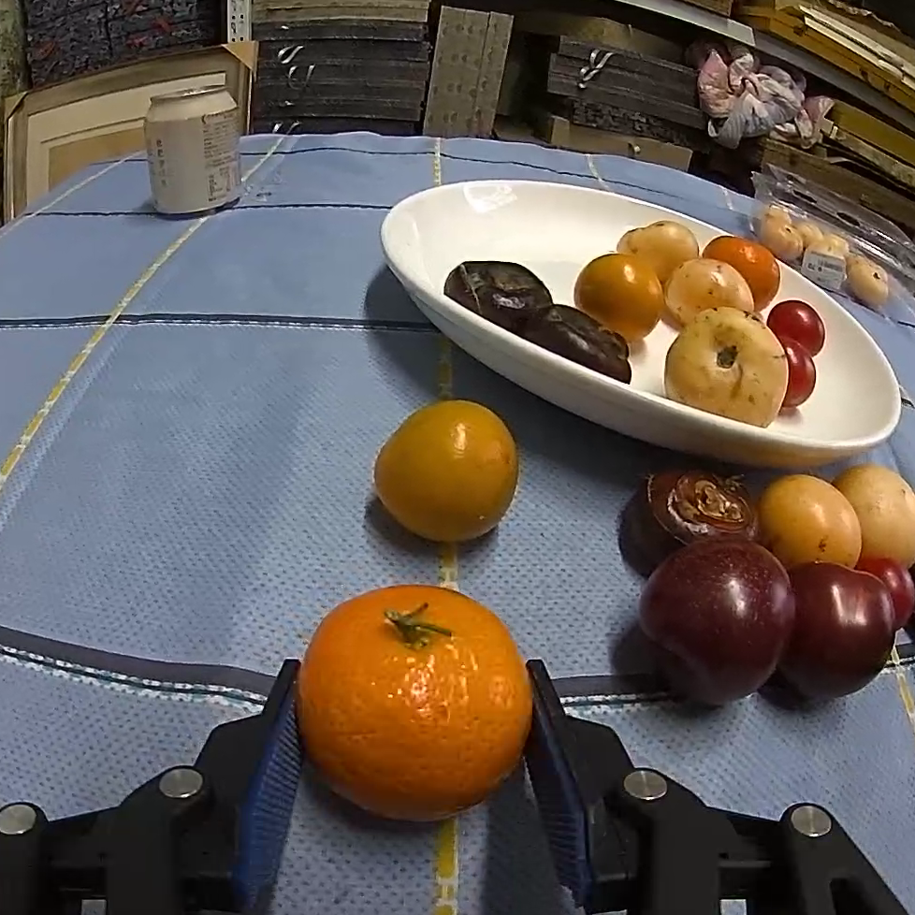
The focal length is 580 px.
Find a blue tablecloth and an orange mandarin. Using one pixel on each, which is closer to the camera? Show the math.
Blue tablecloth: pixel (131, 472), depth: about 17.3 cm
Orange mandarin: pixel (414, 700), depth: about 9.1 cm
Comparison: 9.1 < 17.3
Answer: orange mandarin
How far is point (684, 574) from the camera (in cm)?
12.0
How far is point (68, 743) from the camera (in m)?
0.114
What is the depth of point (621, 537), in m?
0.169
